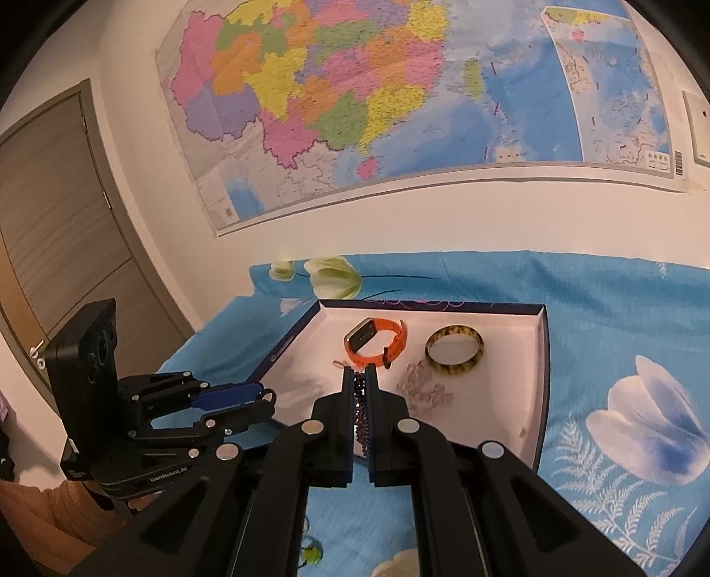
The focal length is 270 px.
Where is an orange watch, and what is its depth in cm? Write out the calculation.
Position in the image: (360, 335)
Endpoints: (344, 340), (405, 345)
Apparent size = sqrt((405 - 344)^2 + (345 - 340)^2) = 61 px
Physical size: about 6.9 cm
Distance from the camera = focal length * physical size / apparent size = 270 * 6.9 / 61 = 30.5 cm
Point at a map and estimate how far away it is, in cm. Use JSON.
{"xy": [294, 103], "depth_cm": 31.5}
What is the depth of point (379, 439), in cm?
7.5
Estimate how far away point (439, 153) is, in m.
0.277
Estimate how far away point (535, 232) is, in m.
0.269
